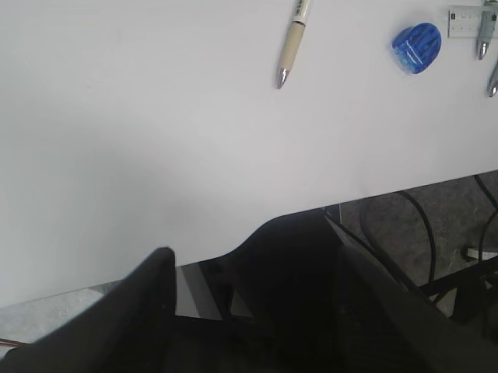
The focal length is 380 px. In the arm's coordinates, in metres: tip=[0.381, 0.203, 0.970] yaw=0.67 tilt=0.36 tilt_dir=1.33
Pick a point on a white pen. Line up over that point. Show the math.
White pen: pixel (296, 31)
Where the gripper would land: (182, 176)
Offset right in the picture ≈ 0.095 m
Offset up in the picture ≈ 0.120 m
Picture right, in the arm's axes = (cos(yaw), sin(yaw)) = (cos(0.67), sin(0.67)) = (0.784, 0.621)
Picture up, in the arm's axes = (-sin(yaw), cos(yaw)) = (-0.621, 0.784)
Move = offset right · picture right + offset up · picture up = 0.095 · (0.784, 0.621) + 0.120 · (-0.621, 0.784) = (0.000, 0.153) m
Target = tip + move = (0.381, 0.203) + (0.000, 0.153) = (0.381, 0.356) m
Length of the move = √(0.000² + 0.153²) = 0.153 m
Lined up already (within 0.02 m)? 0.153 ≥ 0.02, so no
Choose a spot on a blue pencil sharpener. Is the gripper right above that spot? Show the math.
Blue pencil sharpener: pixel (417, 46)
Where the gripper would land: (182, 176)
Offset right in the picture ≈ 0.207 m
Offset up in the picture ≈ 0.113 m
Picture right, in the arm's axes = (cos(yaw), sin(yaw)) = (cos(0.67), sin(0.67)) = (0.784, 0.621)
Picture up, in the arm's axes = (-sin(yaw), cos(yaw)) = (-0.621, 0.784)
Move = offset right · picture right + offset up · picture up = 0.207 · (0.784, 0.621) + 0.113 · (-0.621, 0.784) = (0.092, 0.217) m
Target = tip + move = (0.381, 0.203) + (0.092, 0.217) = (0.473, 0.420) m
Length of the move = √(0.092² + 0.217²) = 0.236 m
Lined up (within 0.02 m)? 0.236 ≥ 0.02, so no
